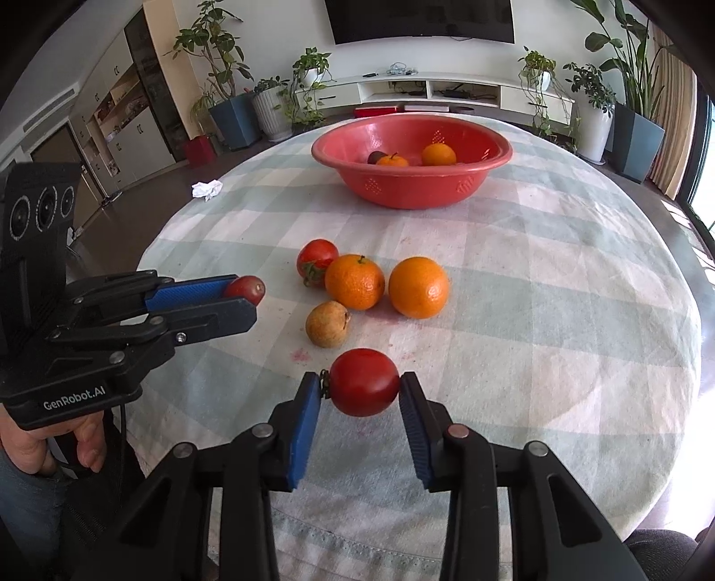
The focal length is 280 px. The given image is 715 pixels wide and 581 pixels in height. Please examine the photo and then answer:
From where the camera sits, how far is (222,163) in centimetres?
200.1

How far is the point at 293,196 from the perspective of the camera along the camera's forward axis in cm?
28.9

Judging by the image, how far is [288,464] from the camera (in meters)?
0.07

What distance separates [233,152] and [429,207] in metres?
2.71

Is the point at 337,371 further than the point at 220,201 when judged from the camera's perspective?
No

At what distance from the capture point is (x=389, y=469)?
0.379 feet

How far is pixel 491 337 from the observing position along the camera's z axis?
0.15 meters

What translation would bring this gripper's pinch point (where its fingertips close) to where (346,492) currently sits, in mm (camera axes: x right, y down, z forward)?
(-7, 51, -19)

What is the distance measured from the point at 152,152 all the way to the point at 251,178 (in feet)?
12.14

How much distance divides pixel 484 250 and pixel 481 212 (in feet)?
0.17

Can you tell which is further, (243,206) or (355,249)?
(243,206)

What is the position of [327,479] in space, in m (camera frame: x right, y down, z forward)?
(-0.015, 0.083, 0.116)

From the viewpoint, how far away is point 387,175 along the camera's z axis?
18.5cm

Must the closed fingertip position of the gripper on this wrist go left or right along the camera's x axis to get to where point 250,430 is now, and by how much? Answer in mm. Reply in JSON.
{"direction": "left", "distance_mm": 35}

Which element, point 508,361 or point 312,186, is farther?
point 312,186

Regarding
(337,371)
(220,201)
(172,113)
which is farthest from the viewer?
(172,113)

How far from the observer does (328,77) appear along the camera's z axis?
1579 millimetres

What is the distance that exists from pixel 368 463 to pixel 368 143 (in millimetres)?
324

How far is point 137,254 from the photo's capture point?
1414 millimetres

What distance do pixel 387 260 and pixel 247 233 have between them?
0.501 feet

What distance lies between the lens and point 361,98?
5.154 ft

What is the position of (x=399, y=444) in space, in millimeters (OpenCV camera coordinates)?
(21, 66, 124)

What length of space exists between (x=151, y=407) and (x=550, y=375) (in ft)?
0.88

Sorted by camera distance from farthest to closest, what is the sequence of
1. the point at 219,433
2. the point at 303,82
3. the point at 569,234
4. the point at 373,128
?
1. the point at 303,82
2. the point at 373,128
3. the point at 569,234
4. the point at 219,433

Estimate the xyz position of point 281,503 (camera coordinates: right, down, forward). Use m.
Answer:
(-0.038, 0.096, 0.109)

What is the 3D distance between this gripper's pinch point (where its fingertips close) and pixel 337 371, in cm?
2.1

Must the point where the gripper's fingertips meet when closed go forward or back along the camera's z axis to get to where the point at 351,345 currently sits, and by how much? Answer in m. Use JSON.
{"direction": "forward", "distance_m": 0.036}
